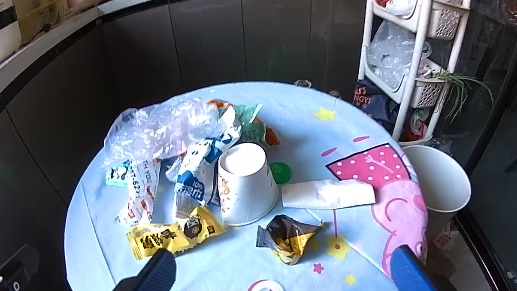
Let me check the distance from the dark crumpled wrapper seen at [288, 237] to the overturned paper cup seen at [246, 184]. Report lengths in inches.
Around 2.8 inches
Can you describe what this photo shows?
A round table with a light blue cartoon-patterned cover holds a collection of litter, including crumpled wrappers, clear plastic and an upside-down cup. To the right are a white bin and a white shelf rack with bags and a green plant. Dark panels stand behind the table.
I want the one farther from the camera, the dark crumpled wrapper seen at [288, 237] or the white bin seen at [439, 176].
The white bin
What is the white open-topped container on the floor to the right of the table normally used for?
It is normally used for holding rubbish.
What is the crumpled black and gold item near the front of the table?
It looks like a crumpled, empty wrapper.
